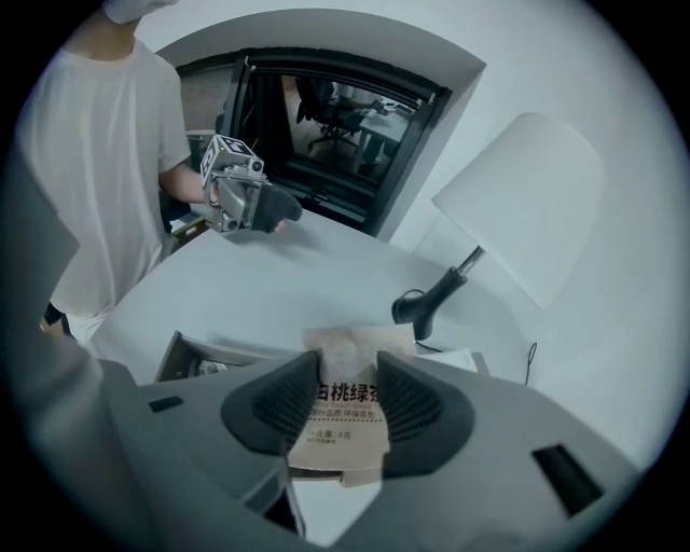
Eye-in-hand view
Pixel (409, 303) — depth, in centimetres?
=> 29.9
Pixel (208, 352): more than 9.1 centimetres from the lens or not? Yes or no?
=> yes
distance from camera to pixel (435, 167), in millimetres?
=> 359
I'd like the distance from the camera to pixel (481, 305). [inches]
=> 18.0
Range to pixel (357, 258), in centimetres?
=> 40.6
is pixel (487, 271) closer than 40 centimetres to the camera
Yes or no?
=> no
